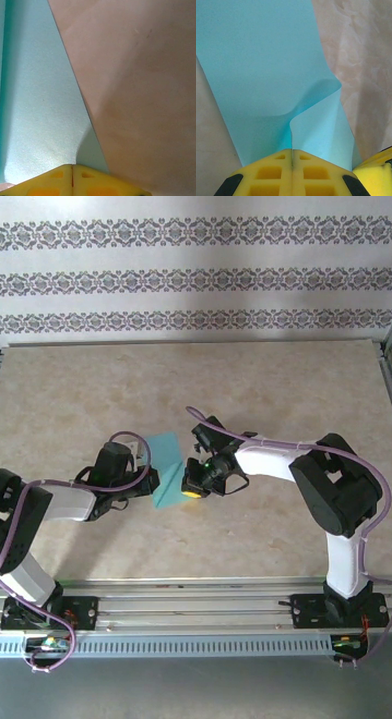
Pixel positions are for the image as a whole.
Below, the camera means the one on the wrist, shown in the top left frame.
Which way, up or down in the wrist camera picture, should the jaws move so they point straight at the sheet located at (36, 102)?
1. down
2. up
2. up
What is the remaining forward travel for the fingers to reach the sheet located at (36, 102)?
7 millimetres
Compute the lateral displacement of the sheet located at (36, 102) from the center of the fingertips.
Left: 15 millimetres
